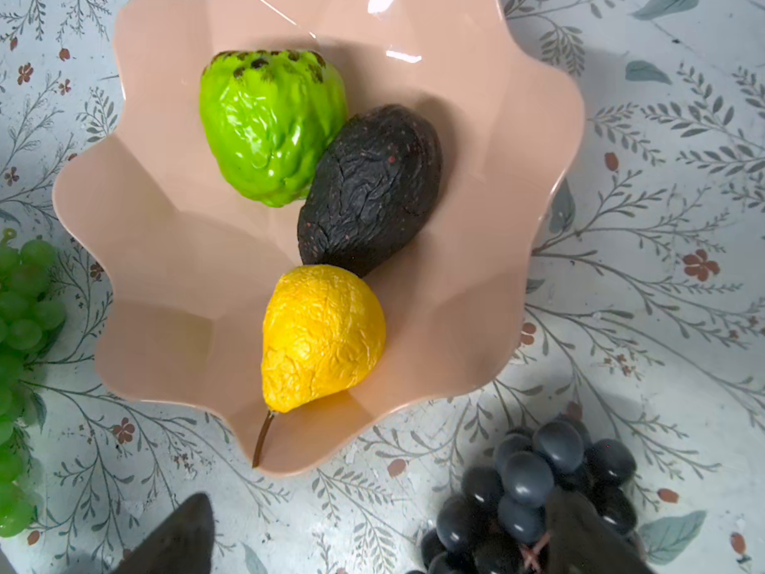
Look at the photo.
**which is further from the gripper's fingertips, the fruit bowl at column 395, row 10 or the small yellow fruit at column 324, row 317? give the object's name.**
The fruit bowl.

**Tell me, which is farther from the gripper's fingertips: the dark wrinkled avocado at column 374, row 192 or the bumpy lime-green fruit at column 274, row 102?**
The bumpy lime-green fruit.

